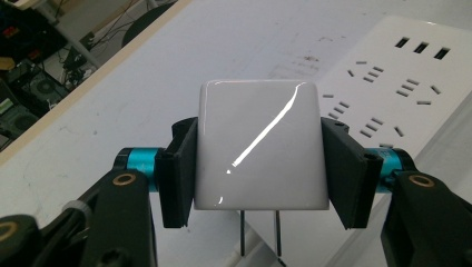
Q1. Planning a pinch grasp on the glossy white plug adapter: how wide is it (centimetres)? Roughly is fine.
A1. 4

